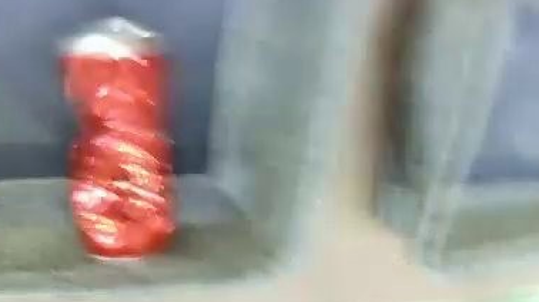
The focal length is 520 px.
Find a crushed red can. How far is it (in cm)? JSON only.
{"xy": [114, 63], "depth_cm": 23.1}
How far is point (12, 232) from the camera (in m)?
0.30
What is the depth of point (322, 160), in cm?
25.6
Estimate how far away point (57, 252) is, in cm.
28.5
